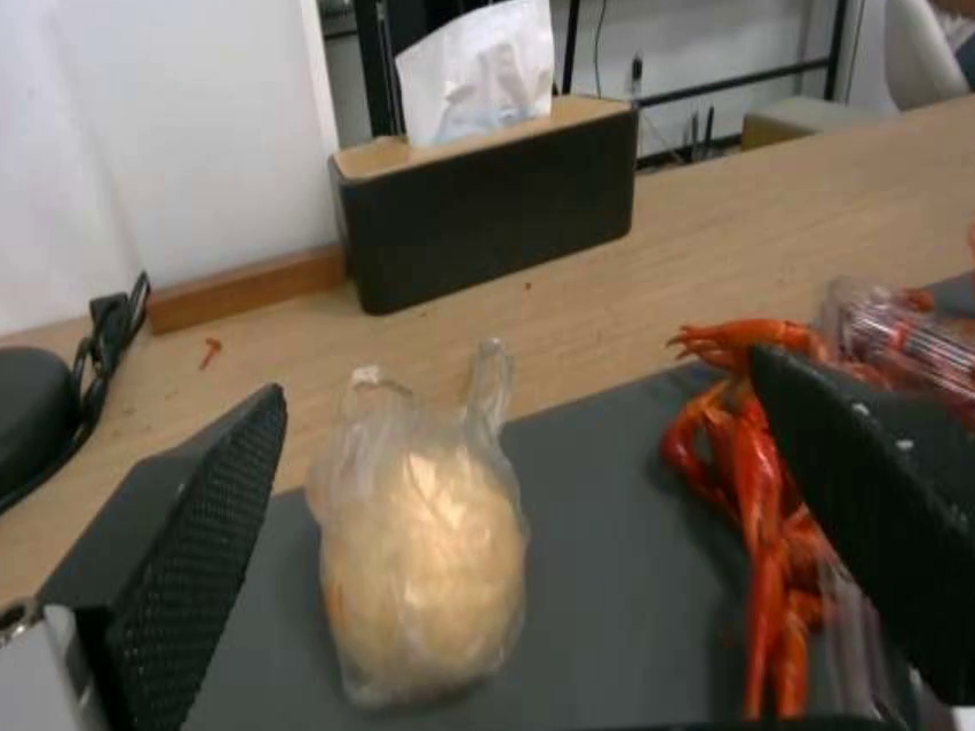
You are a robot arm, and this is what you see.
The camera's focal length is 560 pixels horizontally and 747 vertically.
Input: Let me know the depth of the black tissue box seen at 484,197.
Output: About 15.1 inches.
